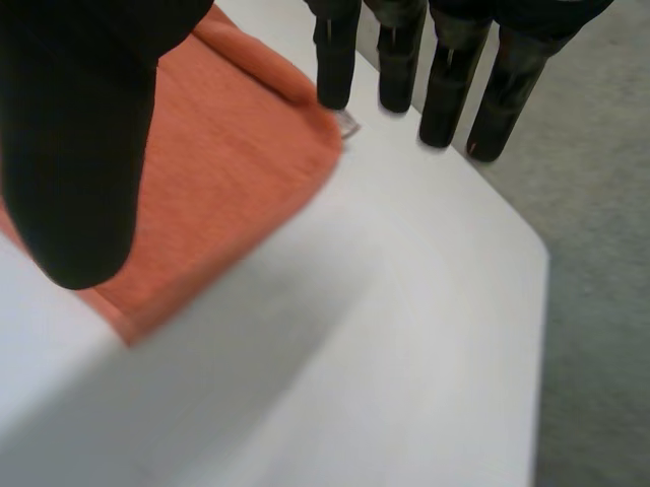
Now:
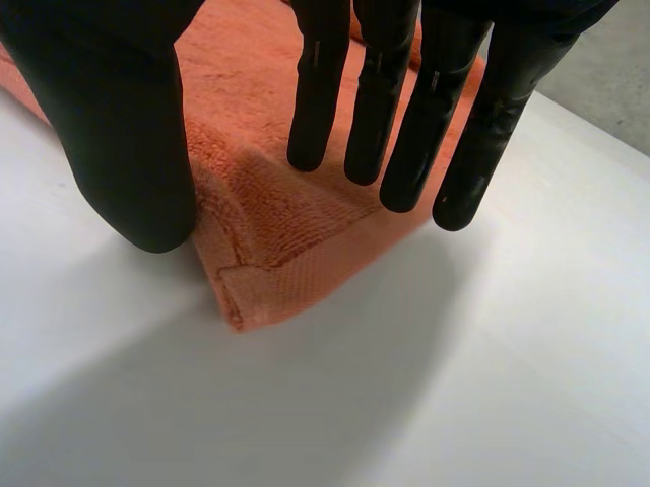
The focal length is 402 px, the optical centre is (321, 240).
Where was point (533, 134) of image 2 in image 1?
[378, 141]
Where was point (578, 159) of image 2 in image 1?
[404, 167]
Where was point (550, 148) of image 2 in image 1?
[387, 155]
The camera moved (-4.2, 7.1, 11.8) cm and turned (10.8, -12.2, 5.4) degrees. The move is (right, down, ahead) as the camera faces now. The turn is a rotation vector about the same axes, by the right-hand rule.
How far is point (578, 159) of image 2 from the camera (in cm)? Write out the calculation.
Same point in image 1: (404, 167)
Lens distortion: small
With the camera's turn undone = (404, 167) rotated by (-10.8, 12.2, -5.4) degrees = (492, 229)
Disparity in x = 492 − 578 = -86 px
Pixels from centre = 492 − 321 = 171 px
Depth = (focal length × move right − pixels from centre × move ahead) ÷ disparity = (402 × (-4.2) − 171 × 11.8) ÷ (-86) = (-1688.4 − 2017.8) ÷ (-86) = -3706.2 ÷ (-86) = 43.1 cm
